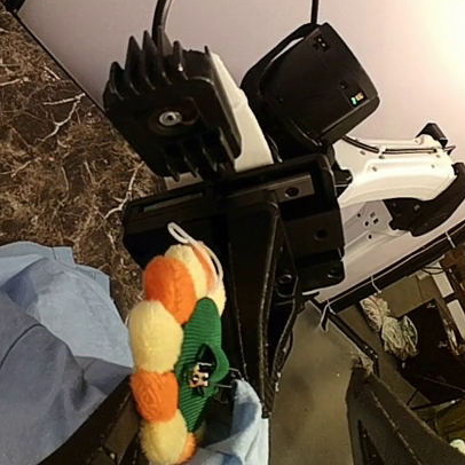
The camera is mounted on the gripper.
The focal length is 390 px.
Query: Quick one: depth of the light blue fabric shirt at <2, 347>? No need to be exact. Say it as you would aloud.
Result: Twenty-six centimetres.
Query: left or right for the light blue fabric shirt at <2, 347>
Result: Left.
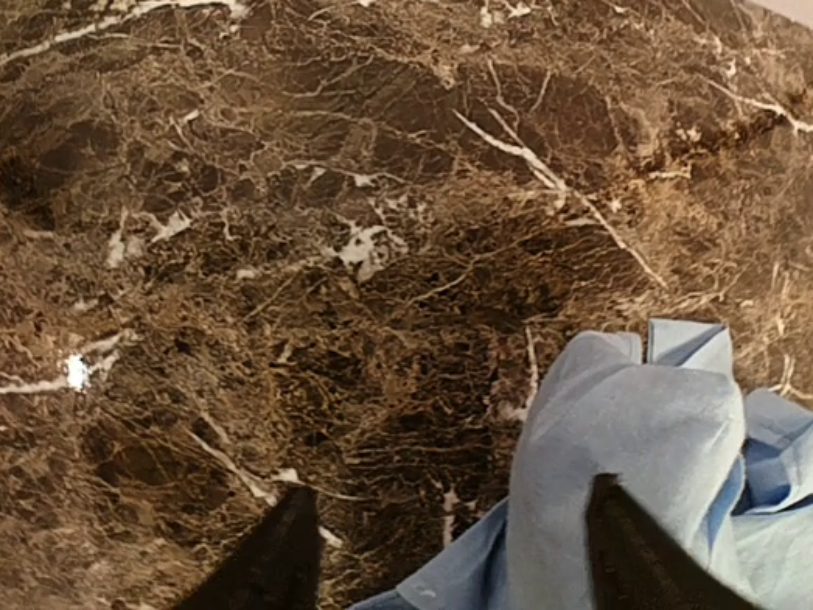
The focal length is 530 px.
Query: Quick one: depth of the light blue garment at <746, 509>? No need to be exact. Say it as you would aloud.
Result: Twenty-three centimetres.
Query: left or right for the light blue garment
Result: Right.
